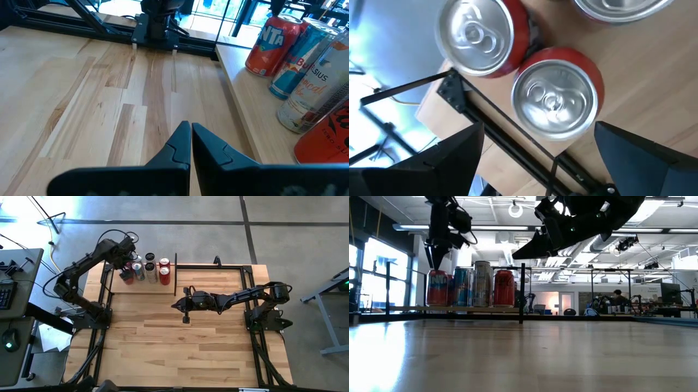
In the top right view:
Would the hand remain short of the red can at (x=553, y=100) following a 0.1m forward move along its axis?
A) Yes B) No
B)
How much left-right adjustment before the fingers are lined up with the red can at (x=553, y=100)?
Right: 1.4cm
